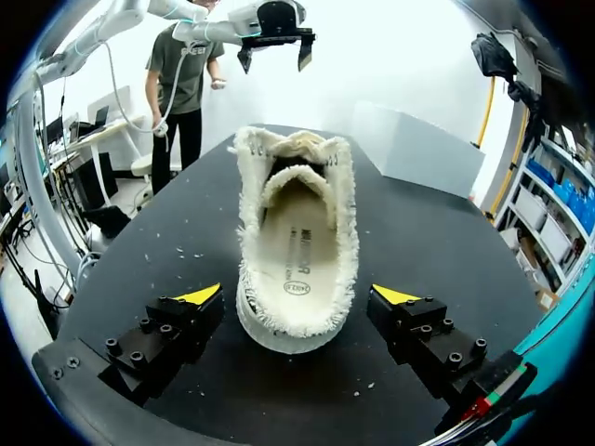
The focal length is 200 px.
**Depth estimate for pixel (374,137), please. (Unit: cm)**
43.6

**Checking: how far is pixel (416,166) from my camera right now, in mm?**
356

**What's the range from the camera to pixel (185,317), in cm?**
6.4

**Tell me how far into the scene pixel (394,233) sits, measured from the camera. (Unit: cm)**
22.1

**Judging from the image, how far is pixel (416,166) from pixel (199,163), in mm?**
436

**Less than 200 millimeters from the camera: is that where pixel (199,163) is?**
No

